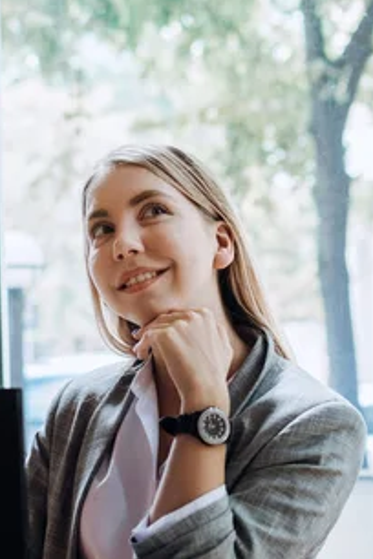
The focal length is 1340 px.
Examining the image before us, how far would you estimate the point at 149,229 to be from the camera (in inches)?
76.8

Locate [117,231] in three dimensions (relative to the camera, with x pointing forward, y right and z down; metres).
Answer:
(1.96, -0.10, -0.07)

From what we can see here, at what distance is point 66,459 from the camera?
2.00 metres

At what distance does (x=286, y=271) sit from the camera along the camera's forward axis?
2396 mm

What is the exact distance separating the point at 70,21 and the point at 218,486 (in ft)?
4.37

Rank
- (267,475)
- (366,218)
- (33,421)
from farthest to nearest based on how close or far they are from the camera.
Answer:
(33,421)
(366,218)
(267,475)

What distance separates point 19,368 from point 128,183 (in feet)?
2.95

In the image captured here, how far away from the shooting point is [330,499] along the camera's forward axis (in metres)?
1.71

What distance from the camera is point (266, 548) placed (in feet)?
5.33

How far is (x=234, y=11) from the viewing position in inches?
97.1

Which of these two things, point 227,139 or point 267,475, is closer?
point 267,475

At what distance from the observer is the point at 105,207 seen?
198cm

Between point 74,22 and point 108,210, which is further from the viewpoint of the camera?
point 74,22

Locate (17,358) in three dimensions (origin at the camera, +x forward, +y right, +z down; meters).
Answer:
(2.77, -0.35, 0.16)

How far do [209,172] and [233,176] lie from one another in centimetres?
41

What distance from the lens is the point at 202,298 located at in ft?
6.50

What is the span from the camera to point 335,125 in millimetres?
2348

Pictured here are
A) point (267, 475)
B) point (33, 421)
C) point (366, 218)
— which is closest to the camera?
point (267, 475)

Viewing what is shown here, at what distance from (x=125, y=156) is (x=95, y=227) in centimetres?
12

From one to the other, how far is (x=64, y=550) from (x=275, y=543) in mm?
407

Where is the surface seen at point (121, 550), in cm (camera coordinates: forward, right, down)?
(183, -9, 37)

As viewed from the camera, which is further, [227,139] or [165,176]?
[227,139]

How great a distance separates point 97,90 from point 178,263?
2.63 ft
